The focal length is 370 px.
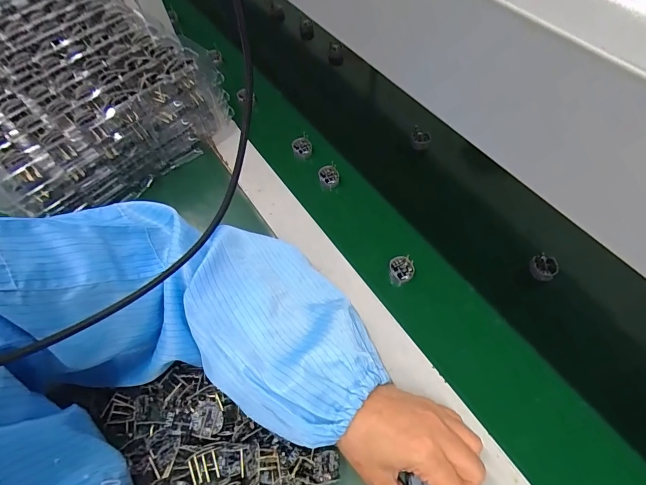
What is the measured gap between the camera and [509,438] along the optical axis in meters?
0.354

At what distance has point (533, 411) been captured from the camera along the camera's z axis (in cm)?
34.9

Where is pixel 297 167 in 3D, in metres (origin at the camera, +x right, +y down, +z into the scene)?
(-0.035, -0.102, 0.501)

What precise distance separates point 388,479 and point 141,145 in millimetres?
451

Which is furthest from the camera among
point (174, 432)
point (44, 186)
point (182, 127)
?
point (182, 127)

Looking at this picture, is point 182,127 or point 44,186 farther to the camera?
point 182,127

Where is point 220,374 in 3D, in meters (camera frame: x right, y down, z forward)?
(-0.083, 0.107, 0.302)

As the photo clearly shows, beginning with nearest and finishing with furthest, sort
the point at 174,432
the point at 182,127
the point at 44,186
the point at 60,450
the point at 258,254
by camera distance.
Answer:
the point at 60,450 → the point at 174,432 → the point at 258,254 → the point at 44,186 → the point at 182,127

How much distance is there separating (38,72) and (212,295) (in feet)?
1.339

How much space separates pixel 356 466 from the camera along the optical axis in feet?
0.923

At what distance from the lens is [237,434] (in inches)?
12.59

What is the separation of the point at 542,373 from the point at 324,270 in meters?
0.244

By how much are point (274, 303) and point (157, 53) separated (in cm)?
37.2

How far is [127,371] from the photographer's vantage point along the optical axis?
0.358 m

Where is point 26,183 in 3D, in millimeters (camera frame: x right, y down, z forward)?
(-320, -63, 405)

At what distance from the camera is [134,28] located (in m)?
0.516

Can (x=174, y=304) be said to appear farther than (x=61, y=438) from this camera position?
Yes

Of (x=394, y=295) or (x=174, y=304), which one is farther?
(x=394, y=295)

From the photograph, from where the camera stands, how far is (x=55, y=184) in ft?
1.402

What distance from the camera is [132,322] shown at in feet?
1.002

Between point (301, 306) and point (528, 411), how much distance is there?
243mm

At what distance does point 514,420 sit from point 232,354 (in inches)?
11.06

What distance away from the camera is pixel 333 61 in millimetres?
669
